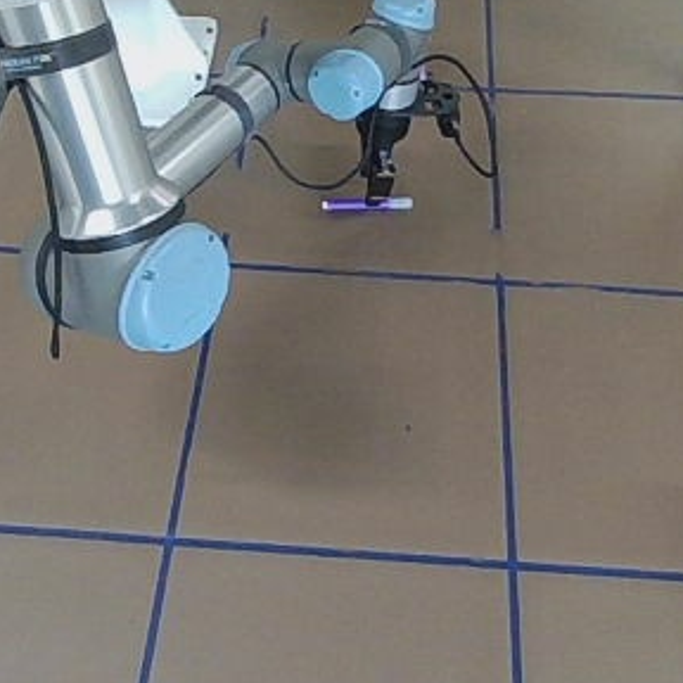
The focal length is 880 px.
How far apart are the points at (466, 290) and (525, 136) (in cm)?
32.4
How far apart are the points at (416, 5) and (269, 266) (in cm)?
41.9
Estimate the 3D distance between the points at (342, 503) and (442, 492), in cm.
12.1
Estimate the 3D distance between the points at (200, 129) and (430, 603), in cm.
59.0
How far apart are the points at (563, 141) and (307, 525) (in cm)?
75.0
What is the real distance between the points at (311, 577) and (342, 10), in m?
1.012
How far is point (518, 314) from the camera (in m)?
1.208
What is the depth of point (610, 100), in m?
1.452
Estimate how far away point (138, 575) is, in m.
1.001
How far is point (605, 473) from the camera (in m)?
1.075
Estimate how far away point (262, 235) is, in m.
1.294
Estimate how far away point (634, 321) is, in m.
1.201
